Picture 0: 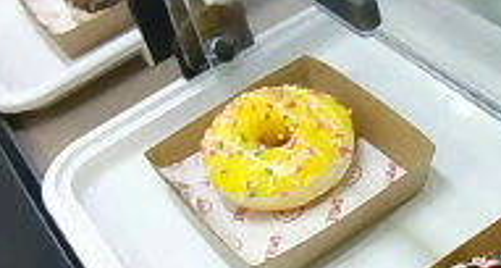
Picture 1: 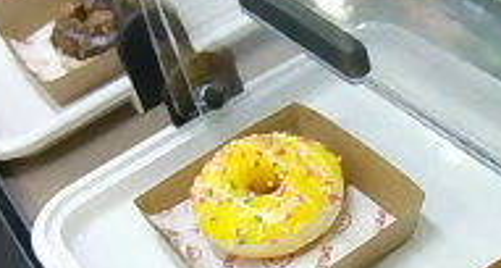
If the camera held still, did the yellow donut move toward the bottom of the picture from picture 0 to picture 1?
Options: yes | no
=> yes
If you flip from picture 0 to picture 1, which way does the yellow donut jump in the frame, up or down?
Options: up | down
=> down
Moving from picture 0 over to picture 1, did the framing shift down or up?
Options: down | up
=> up
